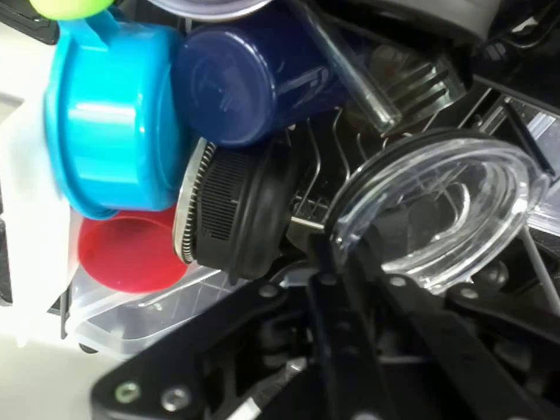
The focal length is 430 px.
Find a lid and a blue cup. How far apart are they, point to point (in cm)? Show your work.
Lid: at (436, 200), depth: about 18.6 cm
Blue cup: at (116, 133), depth: about 20.0 cm
Difference across the image: about 14.7 cm
Depth difference = 20.0 - 18.6 = 1.4 cm
Distance = sqrt(difference across the image^2 + depth difference^2) = sqrt(14.7^2 + 1.4^2) = 14.8 cm
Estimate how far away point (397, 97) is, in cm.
21.0
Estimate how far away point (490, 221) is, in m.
0.188
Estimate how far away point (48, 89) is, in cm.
19.3
